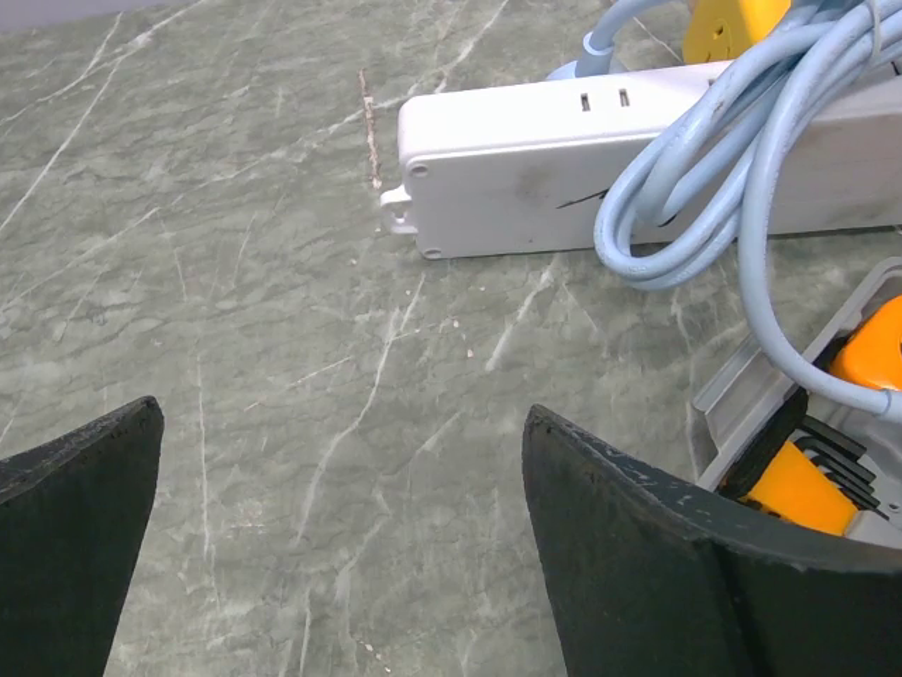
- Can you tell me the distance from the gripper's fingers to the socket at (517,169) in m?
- ~0.126m
